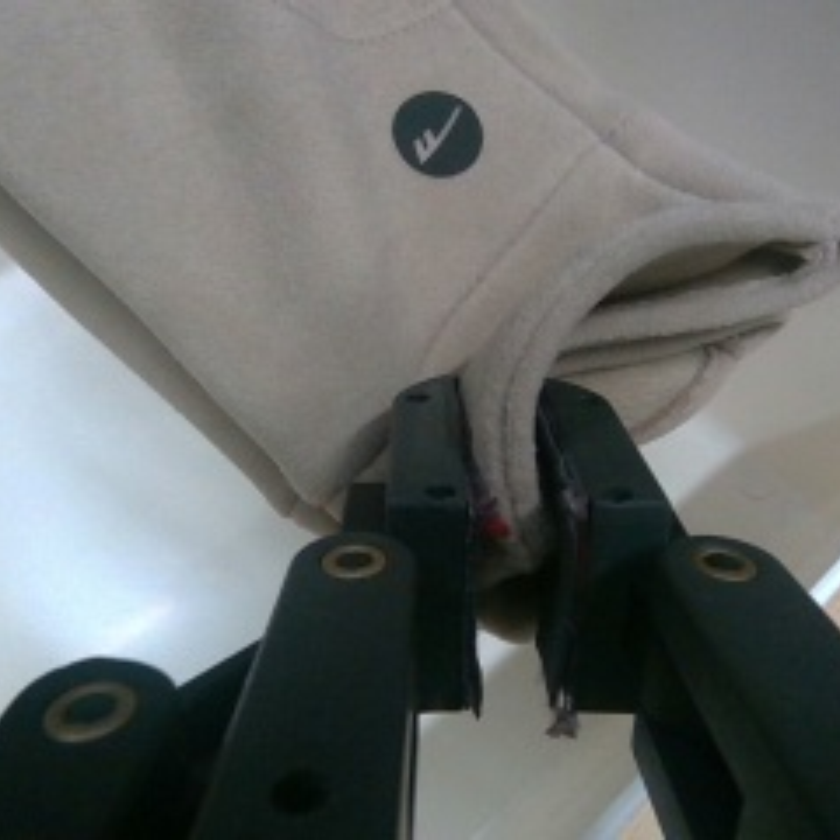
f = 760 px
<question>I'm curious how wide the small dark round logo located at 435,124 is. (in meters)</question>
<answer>0.018 m</answer>
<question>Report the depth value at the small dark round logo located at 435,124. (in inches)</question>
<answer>6.3 in</answer>
